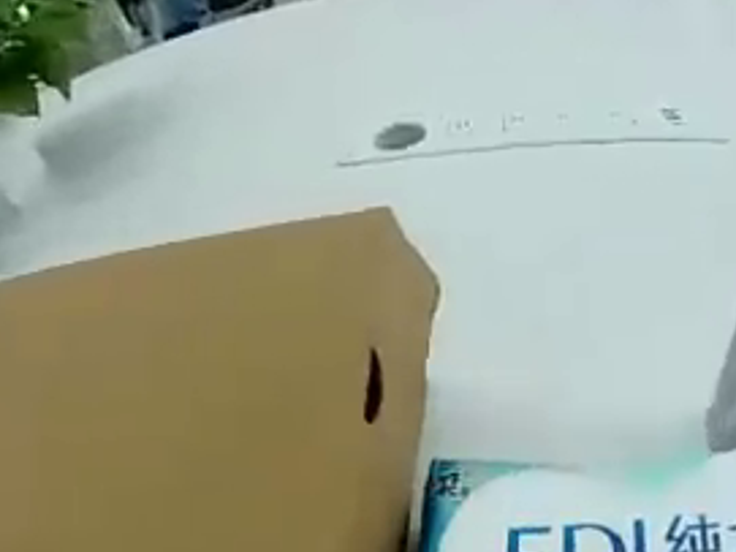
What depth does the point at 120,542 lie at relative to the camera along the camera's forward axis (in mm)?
109

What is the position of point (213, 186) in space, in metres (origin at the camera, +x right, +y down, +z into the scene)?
(-0.121, -0.074, 0.447)

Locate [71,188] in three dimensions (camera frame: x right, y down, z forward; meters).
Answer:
(-0.307, -0.102, 0.549)

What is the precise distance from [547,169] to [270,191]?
0.647 ft

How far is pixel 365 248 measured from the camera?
16.3 cm

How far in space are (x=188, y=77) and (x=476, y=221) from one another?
562 mm

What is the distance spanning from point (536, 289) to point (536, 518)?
164 millimetres

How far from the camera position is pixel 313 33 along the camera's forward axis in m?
0.72

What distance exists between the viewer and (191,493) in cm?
11.5

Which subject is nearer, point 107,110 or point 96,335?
point 96,335

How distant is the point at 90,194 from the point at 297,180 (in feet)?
0.79

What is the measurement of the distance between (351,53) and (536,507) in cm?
58.0

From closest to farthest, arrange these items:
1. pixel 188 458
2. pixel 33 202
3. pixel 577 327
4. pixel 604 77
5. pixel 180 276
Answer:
pixel 188 458, pixel 180 276, pixel 577 327, pixel 604 77, pixel 33 202

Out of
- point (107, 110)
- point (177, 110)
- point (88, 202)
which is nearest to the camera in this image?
point (88, 202)

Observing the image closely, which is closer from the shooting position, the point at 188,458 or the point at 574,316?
the point at 188,458

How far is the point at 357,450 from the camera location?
0.12 m

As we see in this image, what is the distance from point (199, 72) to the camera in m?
0.74

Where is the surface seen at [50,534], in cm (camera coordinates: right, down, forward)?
(-7.5, 6.2, 11.3)

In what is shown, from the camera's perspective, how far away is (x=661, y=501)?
123 millimetres

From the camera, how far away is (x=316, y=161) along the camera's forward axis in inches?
17.05

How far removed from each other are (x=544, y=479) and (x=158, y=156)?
498 millimetres

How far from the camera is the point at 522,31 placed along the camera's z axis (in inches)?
22.17

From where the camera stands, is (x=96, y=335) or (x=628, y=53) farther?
(x=628, y=53)
